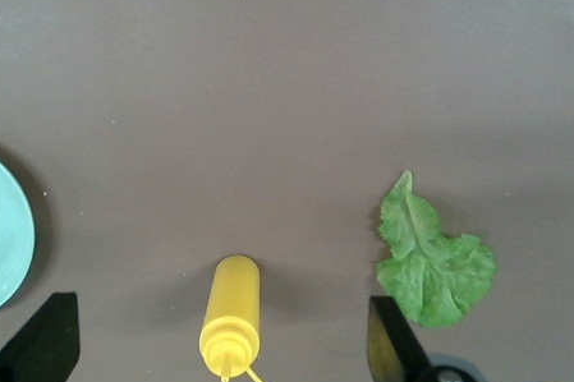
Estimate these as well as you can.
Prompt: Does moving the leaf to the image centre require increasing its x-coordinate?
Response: No.

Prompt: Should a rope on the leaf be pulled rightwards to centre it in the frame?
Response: No.

